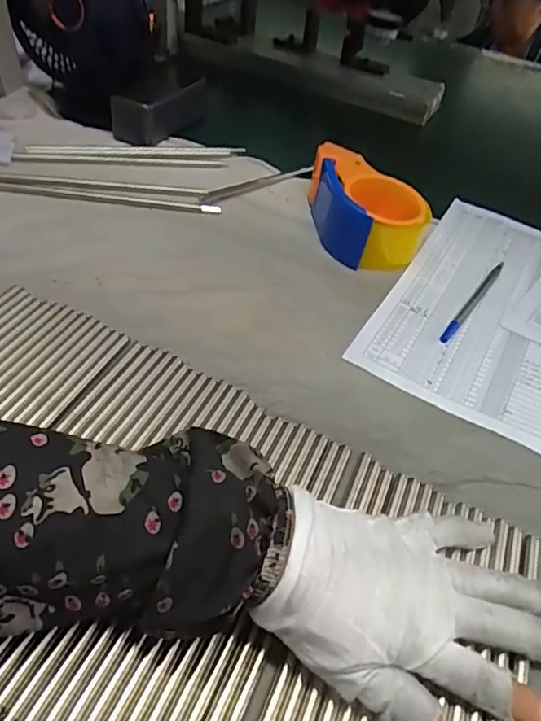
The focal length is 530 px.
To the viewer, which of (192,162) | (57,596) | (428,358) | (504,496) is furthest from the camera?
(192,162)

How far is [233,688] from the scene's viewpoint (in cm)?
24.7

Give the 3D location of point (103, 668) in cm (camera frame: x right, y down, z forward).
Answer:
(-7.7, 14.3, 24.6)

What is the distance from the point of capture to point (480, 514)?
0.32 m

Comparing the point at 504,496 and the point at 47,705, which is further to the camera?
the point at 504,496

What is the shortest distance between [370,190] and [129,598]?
0.42 metres

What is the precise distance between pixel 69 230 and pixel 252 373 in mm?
246

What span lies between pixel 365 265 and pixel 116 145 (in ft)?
1.11

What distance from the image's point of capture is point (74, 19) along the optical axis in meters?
0.57

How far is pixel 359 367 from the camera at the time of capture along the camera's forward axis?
1.355 feet

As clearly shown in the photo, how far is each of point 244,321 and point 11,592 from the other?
27.3 centimetres

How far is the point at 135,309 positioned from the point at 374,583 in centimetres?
28.0

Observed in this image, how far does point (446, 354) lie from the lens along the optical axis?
433mm

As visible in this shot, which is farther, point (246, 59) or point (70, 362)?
point (246, 59)

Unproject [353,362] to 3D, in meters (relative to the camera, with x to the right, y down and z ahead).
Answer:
(0.065, 0.002, 0.414)

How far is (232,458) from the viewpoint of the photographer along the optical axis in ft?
0.86

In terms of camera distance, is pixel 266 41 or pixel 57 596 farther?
pixel 266 41

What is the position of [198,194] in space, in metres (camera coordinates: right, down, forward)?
(-0.075, -0.173, 0.555)

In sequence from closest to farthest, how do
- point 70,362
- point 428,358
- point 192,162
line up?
point 70,362
point 428,358
point 192,162

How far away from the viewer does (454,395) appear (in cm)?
39.9

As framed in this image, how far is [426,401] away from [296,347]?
0.11 meters

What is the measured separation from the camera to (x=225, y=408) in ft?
1.20

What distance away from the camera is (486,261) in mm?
528
